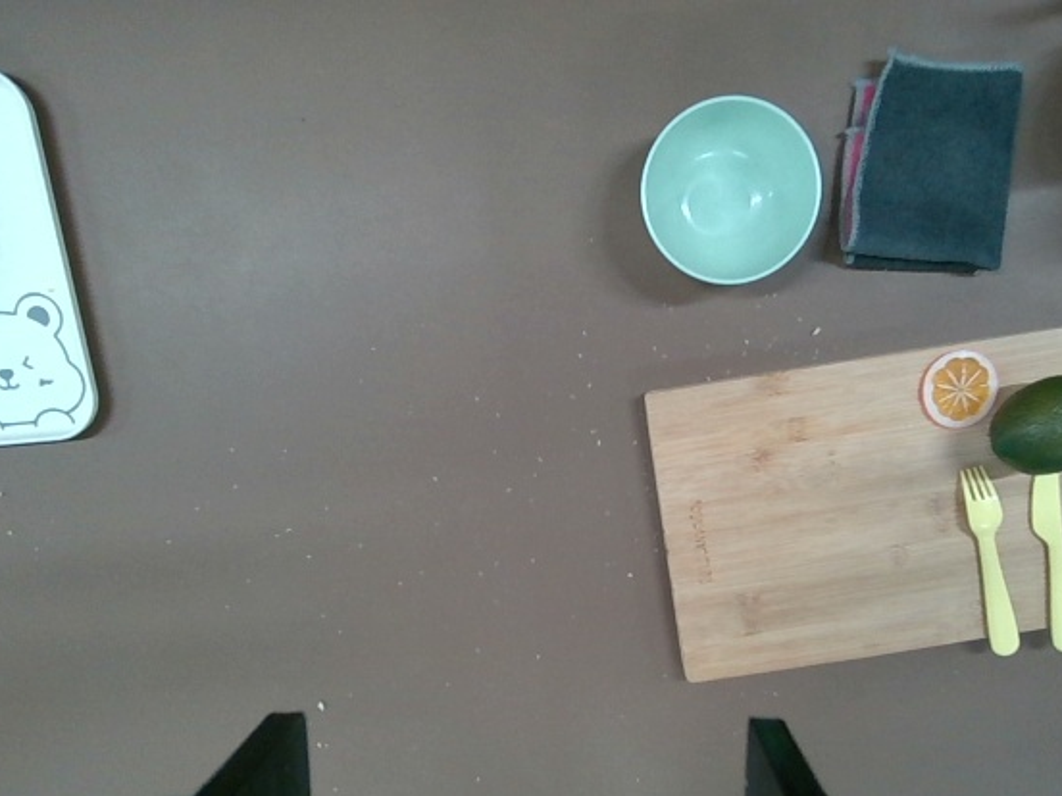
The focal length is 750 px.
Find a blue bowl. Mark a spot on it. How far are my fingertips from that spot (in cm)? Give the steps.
Where the fingertips would meet: pixel (534, 735), depth ≈ 16.4 cm
Blue bowl: pixel (730, 193), depth ≈ 52.6 cm
Ahead = object depth - fingertip depth = 52.6 - 16.4 = 36.2 cm
Right of the fingertips ≈ 11.4 cm
Down from the fingertips ≈ -25.2 cm
Straight-line distance = sqrt(ahead^2 + right^2 + down^2) = sqrt(36.2^2 + 11.4^2 + (-25.2)^2) = 45.6 cm
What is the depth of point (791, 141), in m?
0.49
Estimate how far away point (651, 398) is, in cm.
55.7
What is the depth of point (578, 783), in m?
0.64
